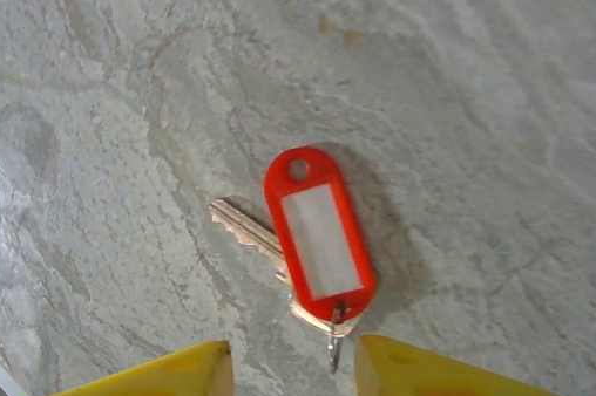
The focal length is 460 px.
**Question:** In the wrist view, how should the gripper be shifted to sit in line with the key located at <317, 239>, in centimeters? Reply in plain English.
**Answer:** 0.7 centimetres right and 0.4 centimetres up to line up with the key located at <317, 239>.

**Question:** What is the depth gap between the gripper fingertips and the key located at <317, 239>, along the approach direction only, in centimeters? Reply in plain English.
**Answer:** Looks like 4.0 centimetres.

